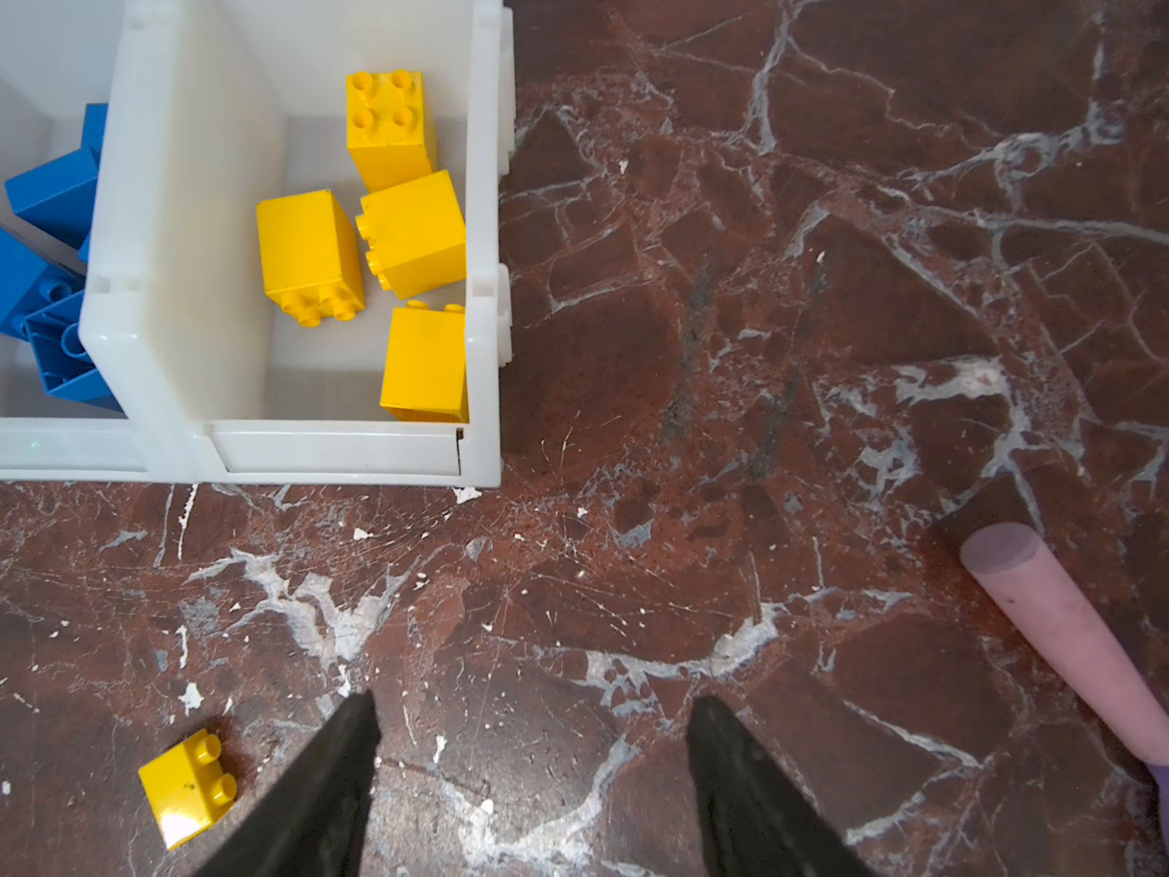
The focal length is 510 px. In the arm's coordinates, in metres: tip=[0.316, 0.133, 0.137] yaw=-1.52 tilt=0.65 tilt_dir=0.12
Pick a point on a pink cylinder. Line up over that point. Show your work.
Pink cylinder: pixel (1011, 563)
Spot straight below the gripper: (536, 607)
Error right in the picture ≈ 0.176 m
Error up in the picture ≈ 0.020 m
Picture right, in the arm's axes = (cos(yaw), sin(yaw)) = (cos(-1.52), sin(-1.52)) = (0.051, -0.999)
Picture up, in the arm's axes = (-sin(yaw), cos(yaw)) = (0.999, 0.051)
Move = error right · picture right + error up · picture up = 0.176 · (0.051, -0.999) + 0.020 · (0.999, 0.051) = (0.029, -0.175) m
New position = tip + move = (0.316, 0.133) + (0.029, -0.175) = (0.345, -0.042) m
Length of the move = √(0.029² + (-0.175)²) = 0.177 m
Lined up to begin with (within 0.02 m)? 0.177 ≥ 0.02, so no
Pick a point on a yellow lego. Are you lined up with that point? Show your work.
Yellow lego: pixel (310, 244)
Spot straight below the gripper: (536, 607)
Error right in the picture ≈ -0.092 m
Error up in the picture ≈ 0.139 m
Picture right, in the arm's axes = (cos(yaw), sin(yaw)) = (cos(-1.52), sin(-1.52)) = (0.051, -0.999)
Picture up, in the arm's axes = (-sin(yaw), cos(yaw)) = (0.999, 0.051)
Move = error right · picture right + error up · picture up = -0.092 · (0.051, -0.999) + 0.139 · (0.999, 0.051) = (0.134, 0.099) m
New position = tip + move = (0.316, 0.133) + (0.134, 0.099) = (0.450, 0.232) m
Length of the move = √(0.134² + 0.099²) = 0.167 m
Lined up (within 0.02 m)? 0.167 ≥ 0.02, so no
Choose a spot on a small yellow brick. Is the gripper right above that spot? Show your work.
Small yellow brick: pixel (425, 386)
Spot straight below the gripper: (536, 607)
Error right in the picture ≈ -0.043 m
Error up in the picture ≈ 0.083 m
Picture right, in the arm's axes = (cos(yaw), sin(yaw)) = (cos(-1.52), sin(-1.52)) = (0.051, -0.999)
Picture up, in the arm's axes = (-sin(yaw), cos(yaw)) = (0.999, 0.051)
Move = error right · picture right + error up · picture up = -0.043 · (0.051, -0.999) + 0.083 · (0.999, 0.051) = (0.081, 0.047) m
New position = tip + move = (0.316, 0.133) + (0.081, 0.047) = (0.397, 0.180) m
Length of the move = √(0.081² + 0.047²) = 0.094 m
Lined up (within 0.02 m)? 0.094 ≥ 0.02, so no
